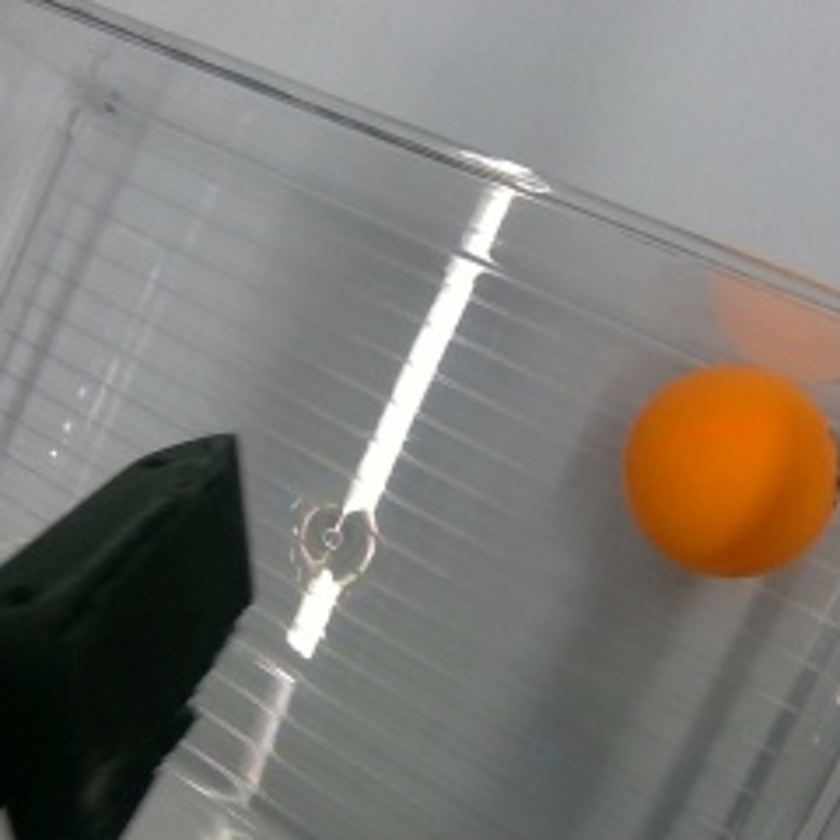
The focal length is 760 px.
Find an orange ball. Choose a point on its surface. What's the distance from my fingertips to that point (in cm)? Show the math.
Where the fingertips would meet: pixel (586, 470), depth ≈ 11.4 cm
Orange ball: pixel (733, 470), depth ≈ 13.1 cm
Forward = object depth − fingertip depth = 13.1 − 11.4 = 1.7 cm
Right of the fingertips ≈ 2.7 cm
Down from the fingertips ≈ 0.1 cm
Straight-line distance = √(forward² + right² + down²) = √(1.7² + 2.7² + 0.1²) = 3.2 cm
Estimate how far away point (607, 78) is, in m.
0.18
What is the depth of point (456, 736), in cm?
18.4
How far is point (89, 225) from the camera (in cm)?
21.2
